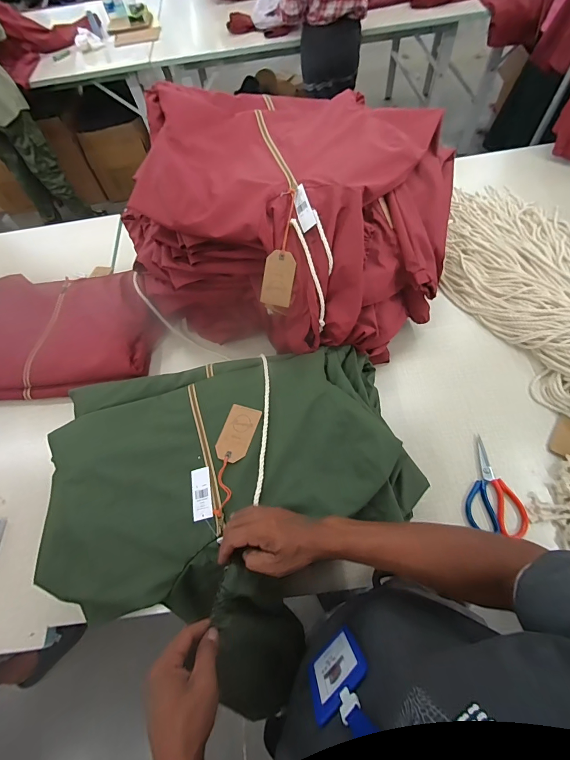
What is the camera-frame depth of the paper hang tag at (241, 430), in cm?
59.1
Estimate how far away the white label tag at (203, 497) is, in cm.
55.8
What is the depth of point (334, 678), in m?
0.35
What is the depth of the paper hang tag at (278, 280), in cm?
65.0
